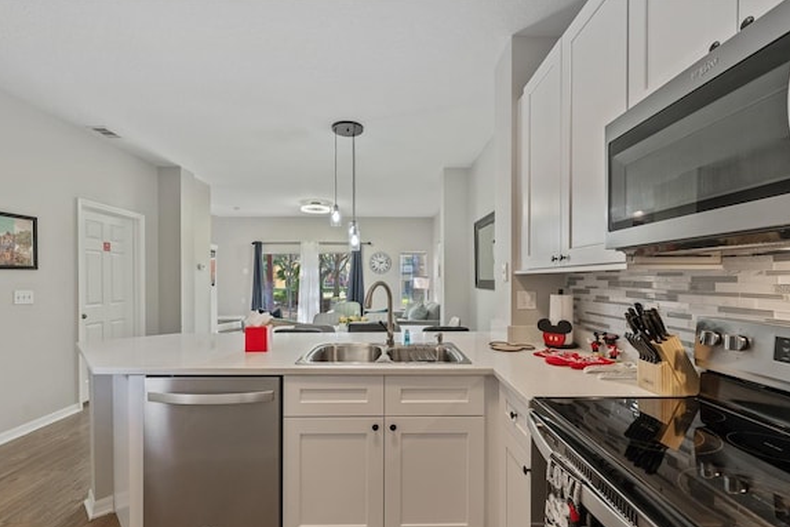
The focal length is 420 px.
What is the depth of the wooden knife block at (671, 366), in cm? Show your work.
Opposite edges: (636, 373), (698, 374)
Real size ~ 19.2 cm
Apparent size = sqrt((698 - 636)**2 + (374 - 373)**2) = 62 px
Depth = focal length * real size / apparent size = 420 * 19.2 / 62 = 130.1 cm
